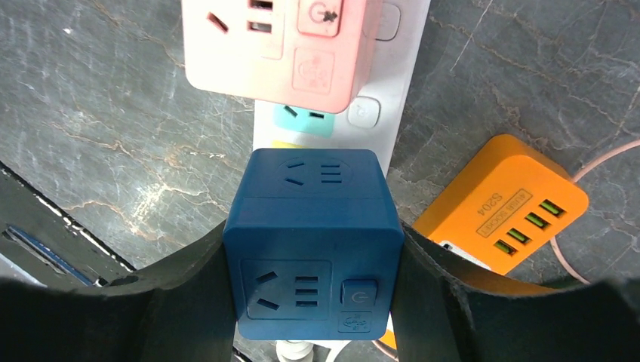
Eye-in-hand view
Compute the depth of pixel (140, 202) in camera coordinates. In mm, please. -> 272 millimeters
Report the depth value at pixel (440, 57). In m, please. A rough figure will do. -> 0.17 meters
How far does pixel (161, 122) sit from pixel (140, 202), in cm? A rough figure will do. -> 8 centimeters
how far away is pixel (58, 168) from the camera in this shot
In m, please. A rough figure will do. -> 0.28 meters
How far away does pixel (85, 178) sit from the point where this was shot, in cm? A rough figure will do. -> 28 centimeters
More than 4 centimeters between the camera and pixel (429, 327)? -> yes
